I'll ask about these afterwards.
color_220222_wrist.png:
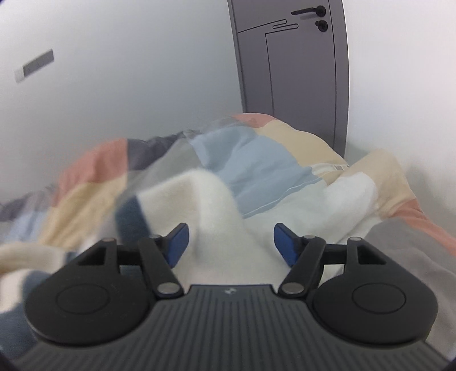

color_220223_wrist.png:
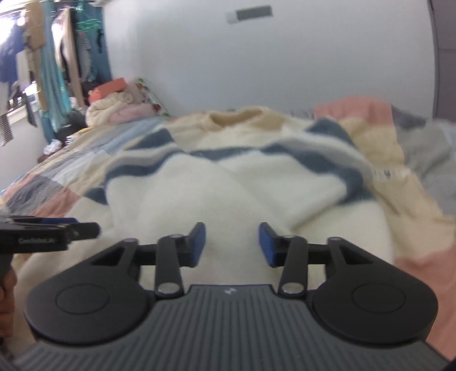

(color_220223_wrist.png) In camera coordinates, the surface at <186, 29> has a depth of 1.309 metres.
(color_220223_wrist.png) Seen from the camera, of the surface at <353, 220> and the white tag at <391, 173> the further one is the white tag at <391, 173>.
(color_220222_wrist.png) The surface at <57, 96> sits 0.965 metres from the camera.
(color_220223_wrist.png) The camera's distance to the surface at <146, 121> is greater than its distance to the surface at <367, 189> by 0.574 metres.
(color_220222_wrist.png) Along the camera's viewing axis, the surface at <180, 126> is 1.481 metres out.
